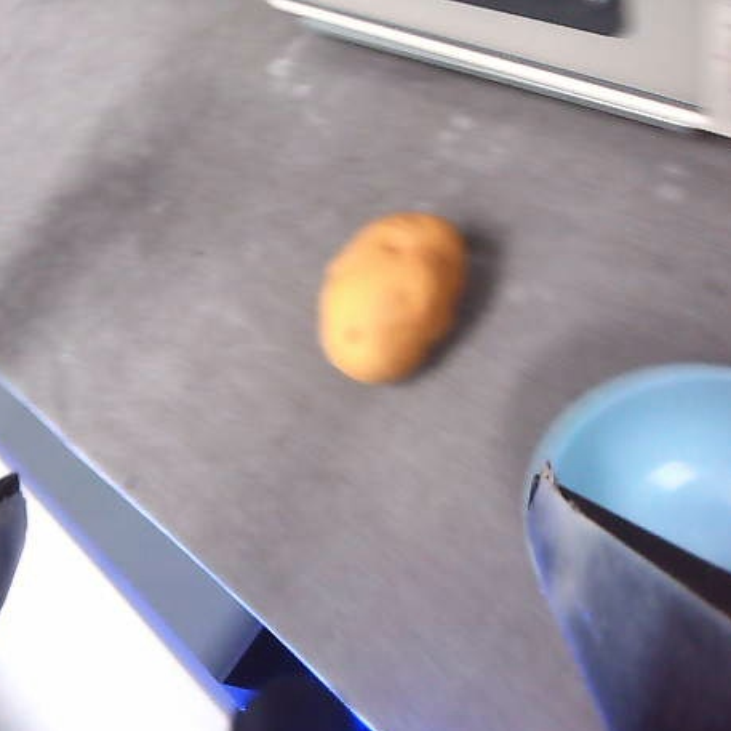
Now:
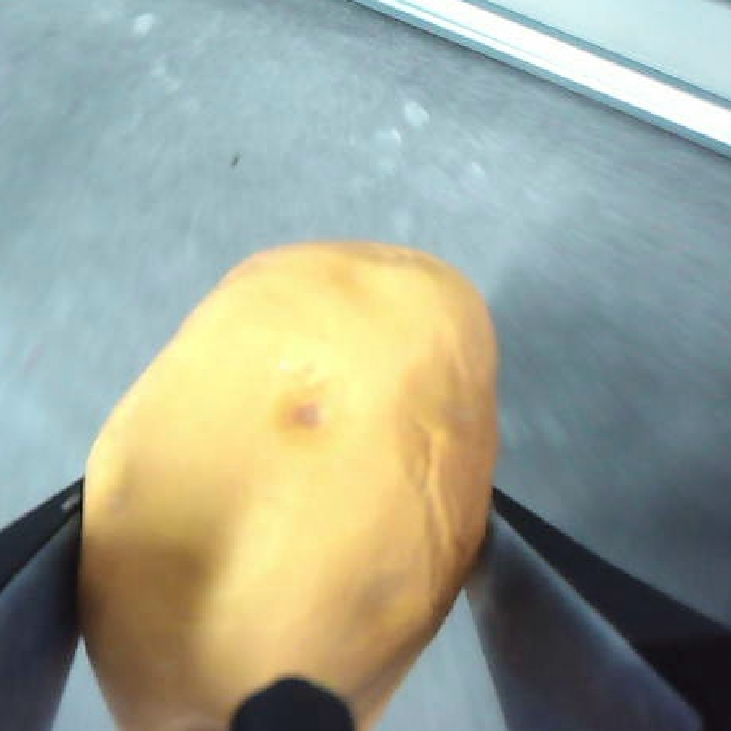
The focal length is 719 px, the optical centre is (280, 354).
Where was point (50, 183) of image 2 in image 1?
[247, 185]
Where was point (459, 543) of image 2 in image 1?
moved
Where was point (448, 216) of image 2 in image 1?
[481, 178]
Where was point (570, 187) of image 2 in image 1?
[554, 154]
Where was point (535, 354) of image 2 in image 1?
[529, 248]
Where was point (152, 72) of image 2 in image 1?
[307, 117]
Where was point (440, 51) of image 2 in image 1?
[479, 85]
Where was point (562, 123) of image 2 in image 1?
[550, 118]
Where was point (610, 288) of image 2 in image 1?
[575, 207]
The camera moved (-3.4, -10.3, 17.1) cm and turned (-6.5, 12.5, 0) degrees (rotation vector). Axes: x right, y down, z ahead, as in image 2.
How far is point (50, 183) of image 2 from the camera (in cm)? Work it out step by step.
Match in image 1: (247, 185)
Lens distortion: small
Corrected for the turn = (247, 185) rotated by (6.5, -12.5, 0) degrees = (81, 88)
Parallax in y = 88 − 183 = -95 px
Pixels from centre = 88 − 354 = -266 px
Depth = (focal length × move down − pixels from centre × move ahead) / parallax = (719 × (-10.3) − (-266) × 17.1) / (-95) = (-7405.7 − (-4548.6)) / (-95) = -2857.1 / (-95) = 30.1 cm
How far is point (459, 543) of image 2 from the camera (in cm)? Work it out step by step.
Match in image 1: it moved, so can't triangulate
Depth by eye ≈ 9.6 cm
